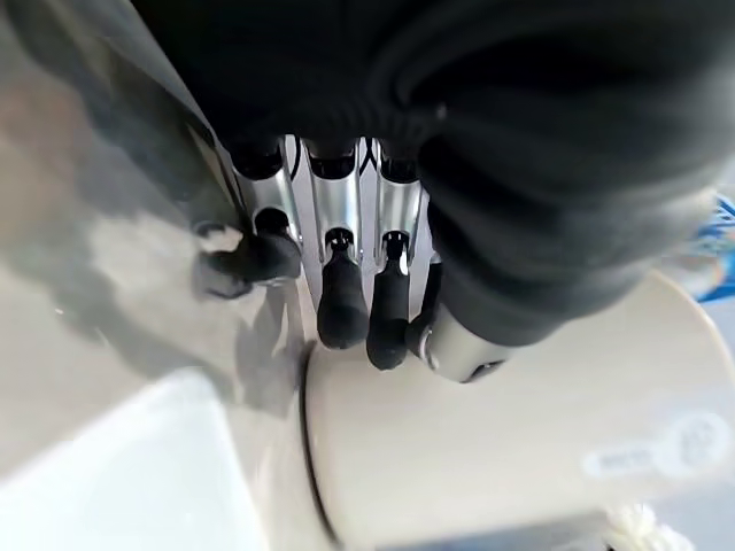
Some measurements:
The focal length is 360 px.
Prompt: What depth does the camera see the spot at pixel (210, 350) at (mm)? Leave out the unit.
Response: 85

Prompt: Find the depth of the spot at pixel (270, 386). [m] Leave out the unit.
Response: 0.125

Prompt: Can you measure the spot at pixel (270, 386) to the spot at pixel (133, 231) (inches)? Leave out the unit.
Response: 3.0

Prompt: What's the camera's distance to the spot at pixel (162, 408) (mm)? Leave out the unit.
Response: 65

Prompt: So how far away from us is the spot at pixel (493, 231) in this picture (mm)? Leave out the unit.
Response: 61

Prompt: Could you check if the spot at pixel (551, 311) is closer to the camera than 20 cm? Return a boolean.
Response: True

